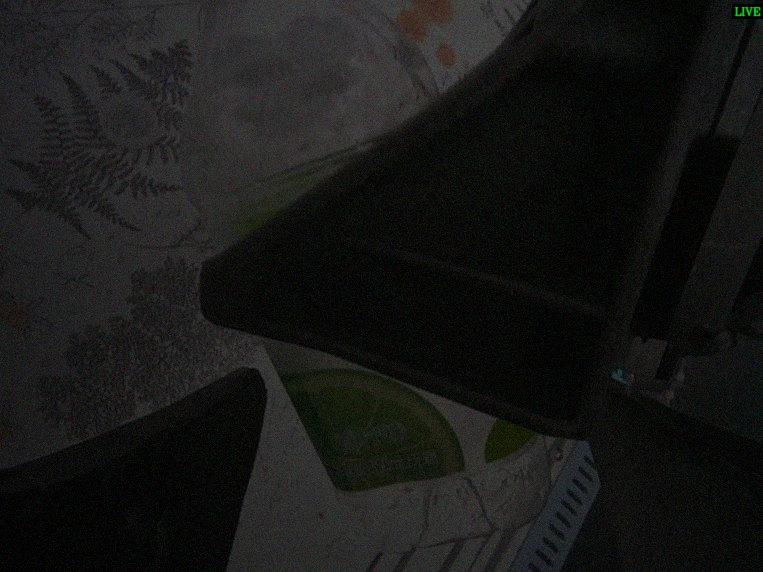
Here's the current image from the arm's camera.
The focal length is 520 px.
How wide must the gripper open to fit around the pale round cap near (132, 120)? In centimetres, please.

About 3.4 centimetres, judging by the image.

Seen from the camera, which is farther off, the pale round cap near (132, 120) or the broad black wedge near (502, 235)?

The pale round cap is more distant.

